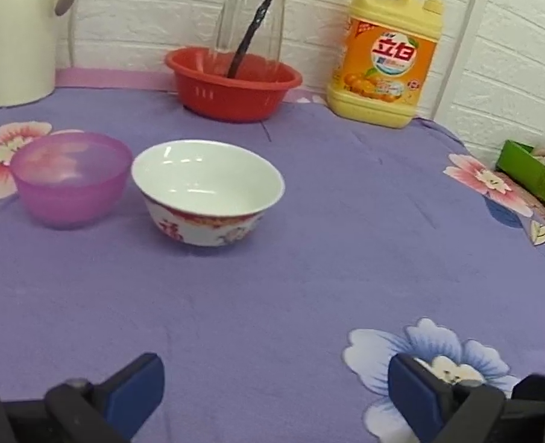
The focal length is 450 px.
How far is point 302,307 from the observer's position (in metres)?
0.307

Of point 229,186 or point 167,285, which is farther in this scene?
point 229,186

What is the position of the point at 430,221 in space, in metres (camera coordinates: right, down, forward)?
(0.164, -0.001, 0.451)

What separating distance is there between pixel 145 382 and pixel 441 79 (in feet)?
2.707

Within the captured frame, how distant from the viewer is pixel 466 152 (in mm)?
673

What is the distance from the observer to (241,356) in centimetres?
25.9

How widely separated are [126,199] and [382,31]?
0.447m

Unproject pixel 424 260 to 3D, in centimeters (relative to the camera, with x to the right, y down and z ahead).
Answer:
(13.7, 3.4, 38.9)

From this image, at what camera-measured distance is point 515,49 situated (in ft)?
2.563

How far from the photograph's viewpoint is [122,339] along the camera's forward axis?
250 mm

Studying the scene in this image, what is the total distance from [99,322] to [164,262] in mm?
74

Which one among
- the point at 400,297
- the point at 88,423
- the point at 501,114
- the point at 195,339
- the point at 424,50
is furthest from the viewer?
the point at 501,114

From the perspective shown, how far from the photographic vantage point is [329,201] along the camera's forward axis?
443 mm

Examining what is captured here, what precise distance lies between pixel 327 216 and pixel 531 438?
0.342 metres

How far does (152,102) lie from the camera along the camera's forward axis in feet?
1.899

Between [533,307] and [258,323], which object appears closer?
[258,323]

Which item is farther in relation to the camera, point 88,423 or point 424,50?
point 424,50

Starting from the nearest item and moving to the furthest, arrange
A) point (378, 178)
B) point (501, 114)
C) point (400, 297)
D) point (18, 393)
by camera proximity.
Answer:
point (18, 393) < point (400, 297) < point (378, 178) < point (501, 114)

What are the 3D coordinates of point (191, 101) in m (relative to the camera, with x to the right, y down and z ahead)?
(-0.104, -0.154, 0.555)

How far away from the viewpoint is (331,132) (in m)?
0.601

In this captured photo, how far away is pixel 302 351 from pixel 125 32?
0.566 m

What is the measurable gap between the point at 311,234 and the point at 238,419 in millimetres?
195

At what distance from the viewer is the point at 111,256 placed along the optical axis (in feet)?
1.013
